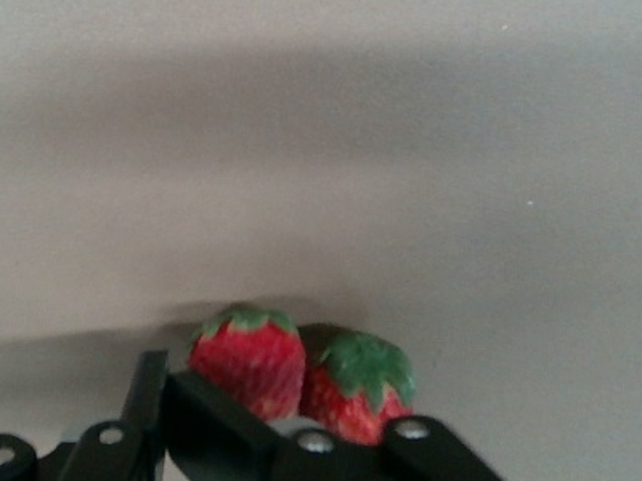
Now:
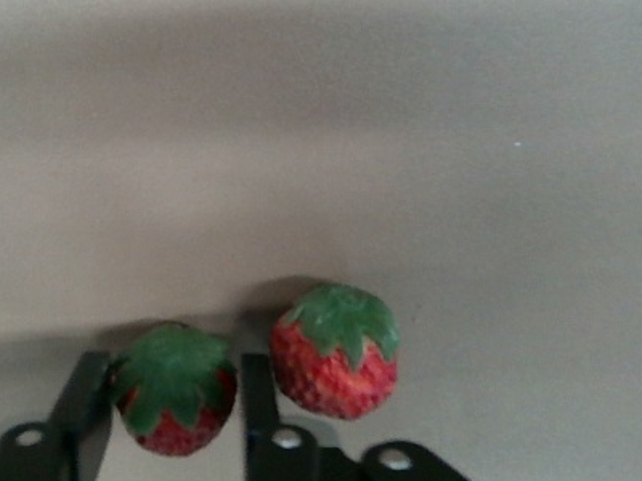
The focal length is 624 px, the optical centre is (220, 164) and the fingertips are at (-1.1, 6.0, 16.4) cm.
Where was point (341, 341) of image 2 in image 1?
[364, 385]
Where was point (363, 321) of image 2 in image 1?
[384, 368]
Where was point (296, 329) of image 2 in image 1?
[322, 370]
